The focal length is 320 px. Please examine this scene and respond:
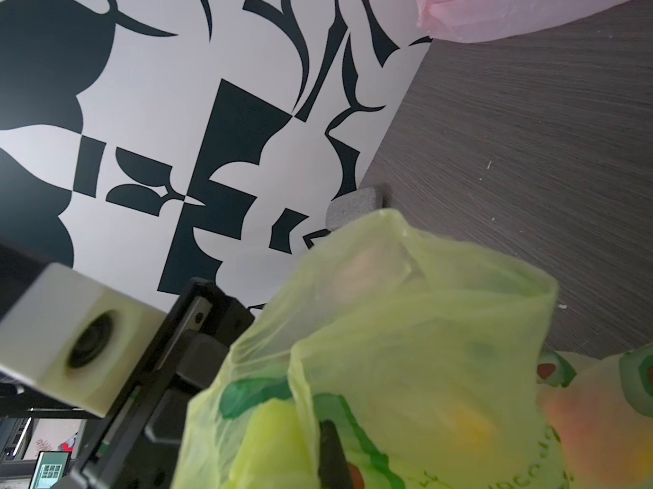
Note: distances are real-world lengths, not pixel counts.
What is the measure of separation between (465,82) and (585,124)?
0.19 meters

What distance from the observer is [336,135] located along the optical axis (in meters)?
0.64

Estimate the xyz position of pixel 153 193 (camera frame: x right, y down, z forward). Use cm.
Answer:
(-31.3, -8.5, 57.7)

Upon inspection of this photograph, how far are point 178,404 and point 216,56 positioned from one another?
52.3cm

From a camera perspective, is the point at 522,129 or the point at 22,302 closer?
the point at 22,302

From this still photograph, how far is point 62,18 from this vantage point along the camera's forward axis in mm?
434

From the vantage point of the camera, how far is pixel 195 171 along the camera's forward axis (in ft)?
1.92

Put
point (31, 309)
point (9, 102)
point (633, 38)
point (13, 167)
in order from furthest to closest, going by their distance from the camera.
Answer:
point (13, 167) → point (9, 102) → point (633, 38) → point (31, 309)

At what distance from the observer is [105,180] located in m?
0.54

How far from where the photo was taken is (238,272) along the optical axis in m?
0.71

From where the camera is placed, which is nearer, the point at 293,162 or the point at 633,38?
the point at 633,38

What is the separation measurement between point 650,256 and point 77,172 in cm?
72.2

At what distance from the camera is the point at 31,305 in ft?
0.29

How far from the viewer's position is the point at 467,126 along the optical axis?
0.43 metres

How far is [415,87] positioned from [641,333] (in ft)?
1.47

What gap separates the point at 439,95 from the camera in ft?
1.62

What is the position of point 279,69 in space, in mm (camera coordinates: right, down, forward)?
(-82, -279, 553)

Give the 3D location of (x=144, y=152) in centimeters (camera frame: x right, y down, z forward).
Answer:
(-31.0, -14.4, 54.2)

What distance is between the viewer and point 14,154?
0.48m

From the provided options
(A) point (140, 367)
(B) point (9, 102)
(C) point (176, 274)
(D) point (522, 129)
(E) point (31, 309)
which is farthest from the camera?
(C) point (176, 274)

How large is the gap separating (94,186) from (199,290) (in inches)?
19.58

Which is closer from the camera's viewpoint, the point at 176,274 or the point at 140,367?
the point at 140,367

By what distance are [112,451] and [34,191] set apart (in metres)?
0.56
